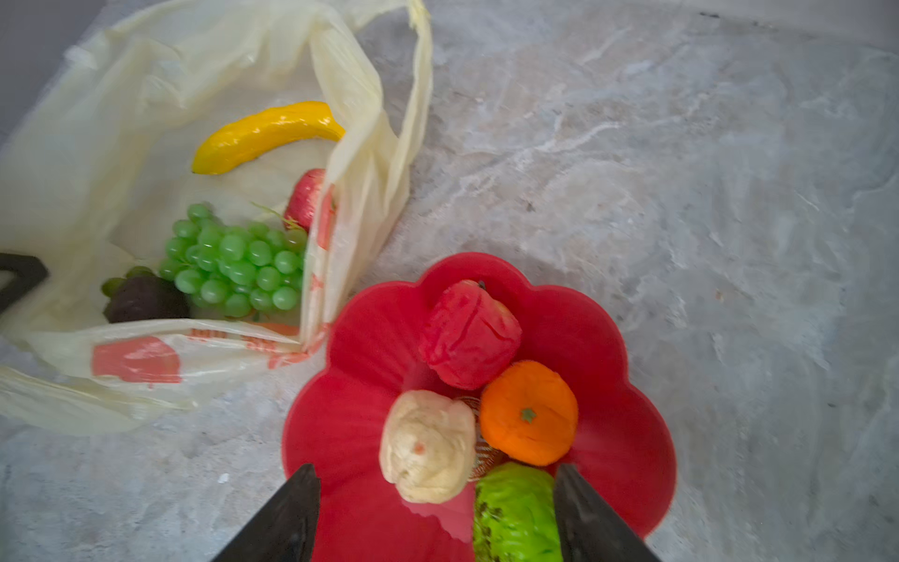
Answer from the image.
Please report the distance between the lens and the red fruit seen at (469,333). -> 21.0 cm
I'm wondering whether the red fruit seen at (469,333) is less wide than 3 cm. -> no
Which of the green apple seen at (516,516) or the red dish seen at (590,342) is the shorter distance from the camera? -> the green apple
